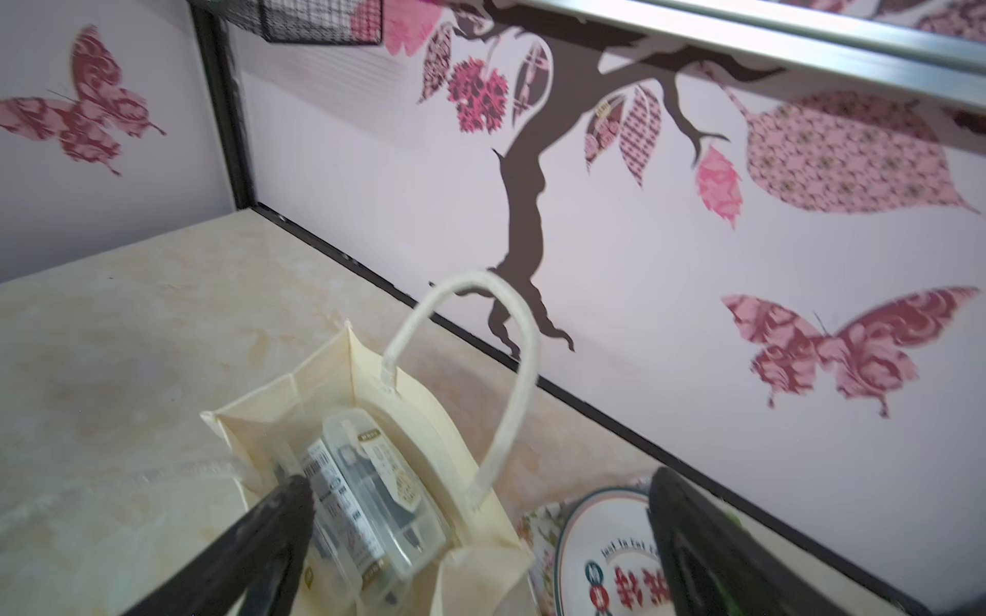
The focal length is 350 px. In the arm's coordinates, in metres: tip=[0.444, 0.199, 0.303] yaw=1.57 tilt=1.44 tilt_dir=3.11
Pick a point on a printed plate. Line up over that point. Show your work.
Printed plate: at (598, 533)
Spot straight below the gripper: below the image
Gap right in the image ≈ 0.175 m
Gap up in the image ≈ 0.116 m
Image right, in the arm's axes = (cos(yaw), sin(yaw)) = (cos(1.57), sin(1.57)) = (0.001, 1.000)
Image up, in the arm's axes = (-sin(yaw), cos(yaw)) = (-1.000, 0.001)
Move = gap right · image right + gap up · image up = 0.175 · (0.001, 1.000) + 0.116 · (-1.000, 0.001) = (-0.116, 0.175) m
Target = tip + move = (0.444, 0.199) + (-0.116, 0.175) = (0.328, 0.374) m
Distance to move = √((-0.116)² + 0.175²) = 0.210 m
Already lined up (within 0.02 m)? 0.210 ≥ 0.02, so no
